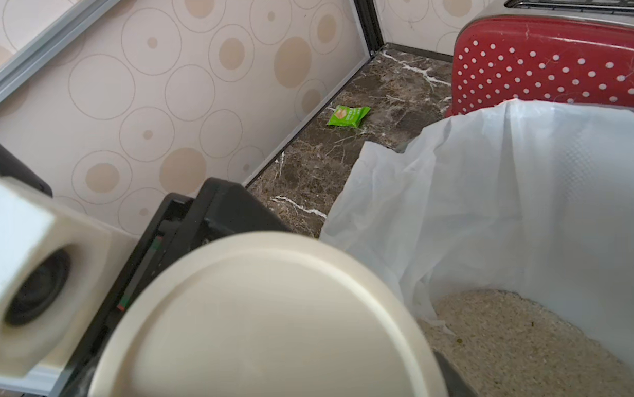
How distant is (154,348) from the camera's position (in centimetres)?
7.8

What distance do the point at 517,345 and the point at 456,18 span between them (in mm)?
555

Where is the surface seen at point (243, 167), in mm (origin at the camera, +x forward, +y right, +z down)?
(803, -179, -70)

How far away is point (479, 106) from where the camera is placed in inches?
21.69

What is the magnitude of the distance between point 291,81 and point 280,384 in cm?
76.6

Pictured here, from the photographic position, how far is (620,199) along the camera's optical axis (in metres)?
0.276

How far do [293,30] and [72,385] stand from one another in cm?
76.2

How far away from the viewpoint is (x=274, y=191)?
0.711 meters

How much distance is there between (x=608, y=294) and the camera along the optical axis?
34.6 centimetres

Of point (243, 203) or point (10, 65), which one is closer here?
point (243, 203)

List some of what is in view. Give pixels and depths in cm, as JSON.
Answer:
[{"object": "green packet", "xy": [349, 116], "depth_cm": 73.4}, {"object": "red dotted toaster", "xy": [571, 74], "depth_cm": 43.5}, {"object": "white liner", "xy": [550, 201], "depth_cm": 30.8}, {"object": "rice", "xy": [550, 378], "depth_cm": 39.8}]

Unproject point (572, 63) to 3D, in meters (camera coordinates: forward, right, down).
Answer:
(0.427, 0.282, -0.143)

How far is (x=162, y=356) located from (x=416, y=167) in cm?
21.9

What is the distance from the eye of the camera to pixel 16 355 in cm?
6.8

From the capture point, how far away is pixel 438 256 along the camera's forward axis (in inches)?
12.60

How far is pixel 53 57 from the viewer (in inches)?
18.40

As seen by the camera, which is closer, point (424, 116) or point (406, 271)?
point (406, 271)

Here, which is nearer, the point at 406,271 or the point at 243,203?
the point at 243,203
